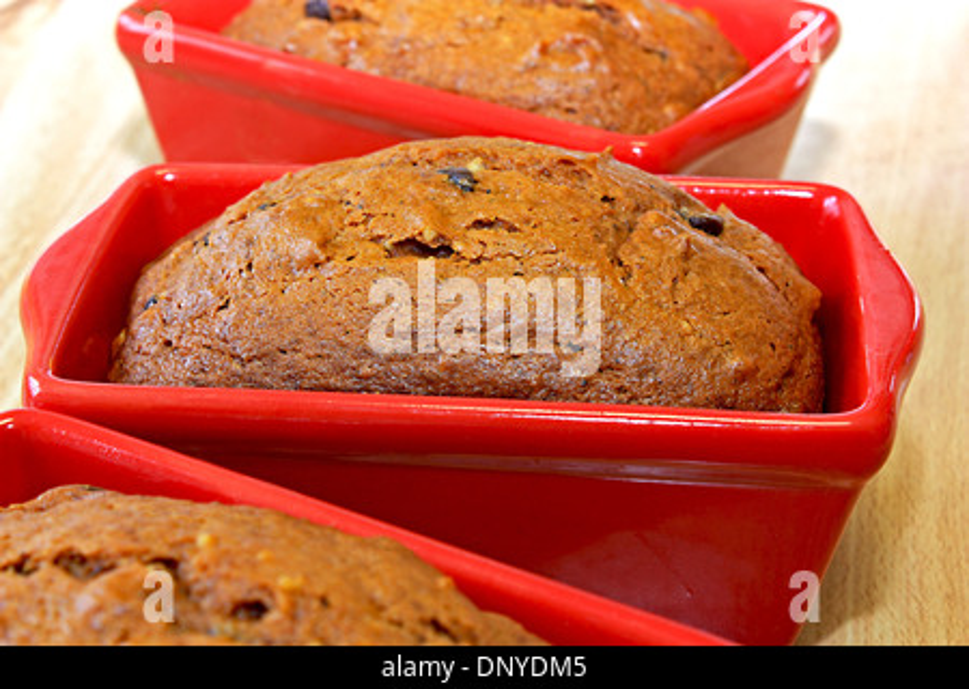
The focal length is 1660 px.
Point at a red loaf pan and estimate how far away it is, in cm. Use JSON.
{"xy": [520, 455], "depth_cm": 29.2}
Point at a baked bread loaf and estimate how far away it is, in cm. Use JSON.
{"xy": [459, 287], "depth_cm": 31.0}
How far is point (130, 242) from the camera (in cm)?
35.3
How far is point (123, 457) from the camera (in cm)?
28.3
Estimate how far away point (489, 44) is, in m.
0.416
